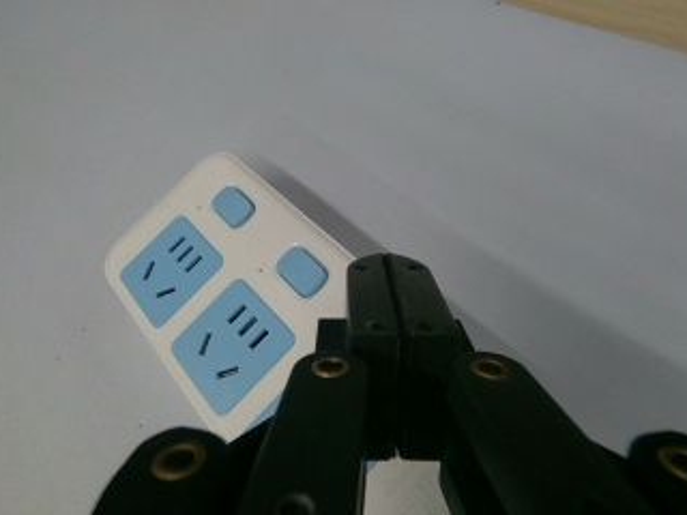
Prompt: Tell me how far into the scene the point at 494,232 sits, measured from the camera. (in centimetres) Answer in a sentence.
Response: The photo places the point at 494,232 at a depth of 17.4 cm.

Prompt: For the point at 462,61 and the point at 136,252, which is farther from the camera? Answer in a sentence.
Response: Of the point at 462,61 and the point at 136,252, the one with the larger depth is the point at 462,61.

Prompt: Guess how far the point at 129,380 is from the lens. (in centimetres) Answer in a sentence.
Response: The distance from the camera to the point at 129,380 is 19.2 cm.

Prompt: Any idea how far the point at 215,241 is from the point at 494,232, in centimetres? Answer in a sentence.
Response: From the point at 215,241 to the point at 494,232 it is 10.3 cm.

Prompt: In three-dimensional space, how far apart are the point at 673,26 and the point at 136,252, in centimetres? Answer in a sentence.
Response: From the point at 673,26 to the point at 136,252 it is 24.6 cm.

